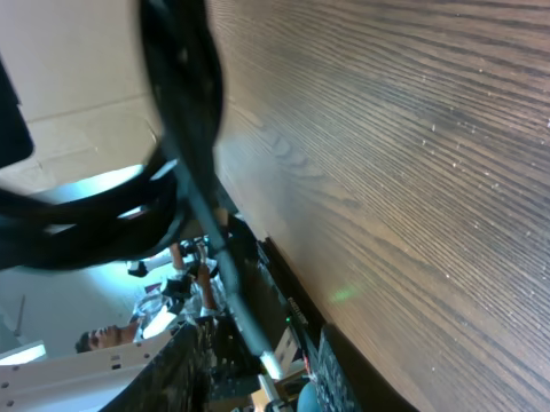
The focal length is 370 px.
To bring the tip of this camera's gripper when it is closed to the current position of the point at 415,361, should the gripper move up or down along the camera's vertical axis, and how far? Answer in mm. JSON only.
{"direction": "down", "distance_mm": 75}

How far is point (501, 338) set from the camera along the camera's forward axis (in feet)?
0.58

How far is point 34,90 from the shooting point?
75.3 cm

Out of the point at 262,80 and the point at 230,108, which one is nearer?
the point at 262,80

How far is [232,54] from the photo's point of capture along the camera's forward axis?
0.44 meters

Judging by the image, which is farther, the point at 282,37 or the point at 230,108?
the point at 230,108

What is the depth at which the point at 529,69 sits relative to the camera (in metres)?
0.12

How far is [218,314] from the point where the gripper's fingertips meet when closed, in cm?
33.8

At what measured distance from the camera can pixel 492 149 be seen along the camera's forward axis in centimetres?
14.8

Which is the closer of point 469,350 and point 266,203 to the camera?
point 469,350

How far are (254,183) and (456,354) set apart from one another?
37.2 cm

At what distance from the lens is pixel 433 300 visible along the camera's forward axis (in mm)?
218

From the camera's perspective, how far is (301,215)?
1.284ft

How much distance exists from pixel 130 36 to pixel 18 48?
0.21 meters

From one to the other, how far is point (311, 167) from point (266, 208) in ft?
0.67

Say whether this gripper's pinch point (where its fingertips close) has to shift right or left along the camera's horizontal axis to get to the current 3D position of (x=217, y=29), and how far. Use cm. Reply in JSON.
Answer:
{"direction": "left", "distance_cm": 7.1}

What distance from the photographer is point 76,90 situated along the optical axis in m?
0.78

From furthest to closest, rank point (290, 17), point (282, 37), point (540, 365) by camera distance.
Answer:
point (282, 37), point (290, 17), point (540, 365)

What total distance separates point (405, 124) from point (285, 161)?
0.659ft

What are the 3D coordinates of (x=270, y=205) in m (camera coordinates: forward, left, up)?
(0.497, 0.006, 0.001)

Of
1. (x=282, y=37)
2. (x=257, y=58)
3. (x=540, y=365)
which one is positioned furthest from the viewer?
(x=257, y=58)

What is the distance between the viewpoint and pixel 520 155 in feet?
0.45

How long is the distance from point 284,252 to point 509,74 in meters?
0.39

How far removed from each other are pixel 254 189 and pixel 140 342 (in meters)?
0.26

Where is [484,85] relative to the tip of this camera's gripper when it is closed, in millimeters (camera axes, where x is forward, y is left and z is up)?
(47, -82, 80)

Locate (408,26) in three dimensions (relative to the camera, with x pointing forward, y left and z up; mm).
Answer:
(168, -60, 81)

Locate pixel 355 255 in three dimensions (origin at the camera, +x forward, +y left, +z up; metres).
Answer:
(0.298, -0.064, -0.040)
